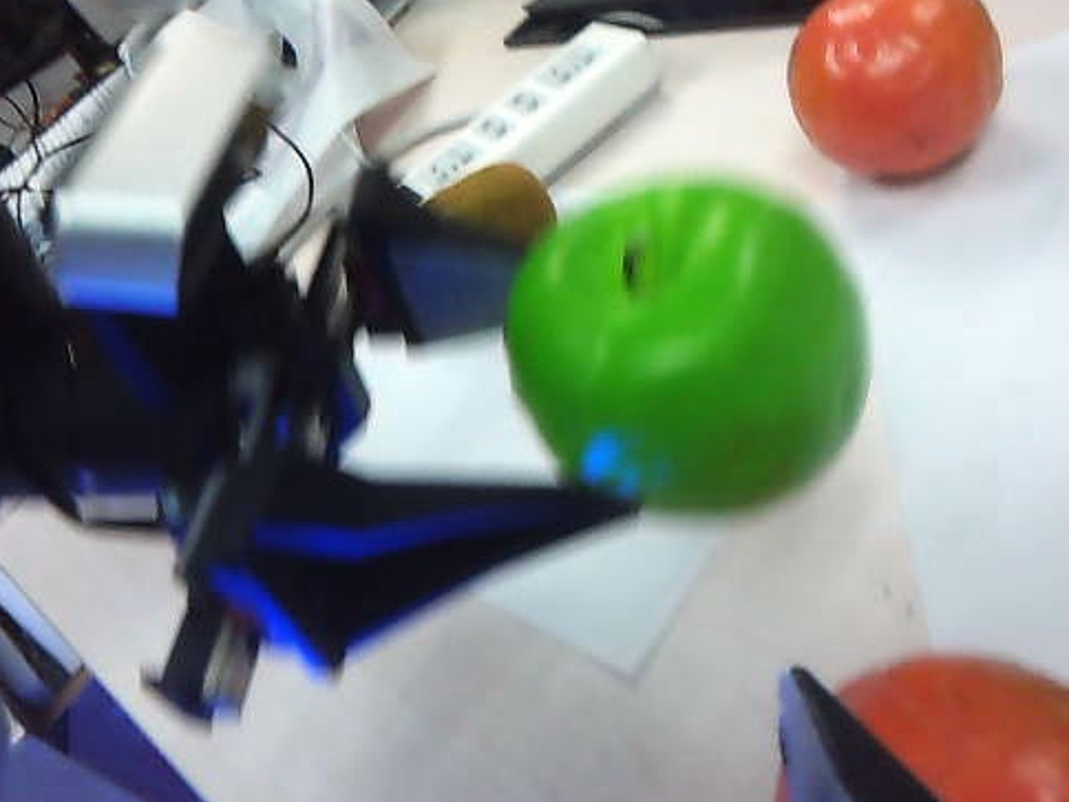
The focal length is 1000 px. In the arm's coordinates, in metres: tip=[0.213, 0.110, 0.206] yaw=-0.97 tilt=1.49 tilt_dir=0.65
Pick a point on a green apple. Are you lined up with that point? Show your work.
Green apple: pixel (685, 323)
Spot straight below the gripper: below the picture
Offset right in the picture ≈ 0.023 m
Offset up in the picture ≈ 0.101 m
Picture right, in the arm's axes = (cos(yaw), sin(yaw)) = (cos(-0.97), sin(-0.97)) = (0.565, -0.825)
Picture up, in the arm's axes = (-sin(yaw), cos(yaw)) = (0.825, 0.565)
Move = offset right * picture right + offset up * picture up = 0.023 * (0.565, -0.825) + 0.101 * (0.825, 0.565) = (0.096, 0.038) m
New position = tip + move = (0.213, 0.110) + (0.096, 0.038) = (0.309, 0.148) m
Distance to move = sqrt(0.096^2 + 0.038^2) = 0.103 m
Lined up (within 0.02 m)? 0.103 >= 0.02, so no
